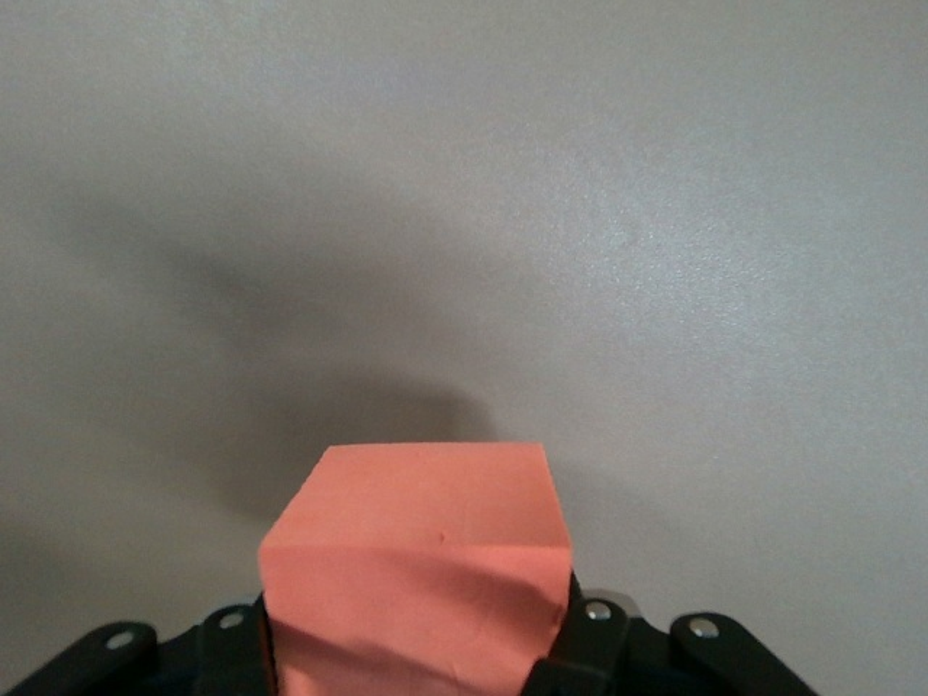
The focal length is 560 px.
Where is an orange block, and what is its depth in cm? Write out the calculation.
Location: (416, 558)
Endpoints: (261, 569), (570, 569)
Apparent size = 570 − 261 = 309 px
Actual size ≈ 6.0 cm
Depth = focal length × actual size ÷ apparent size = 560 × 6.0 ÷ 309 = 10.9 cm
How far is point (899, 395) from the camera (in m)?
0.20
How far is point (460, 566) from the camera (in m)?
0.11
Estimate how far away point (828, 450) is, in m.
0.21
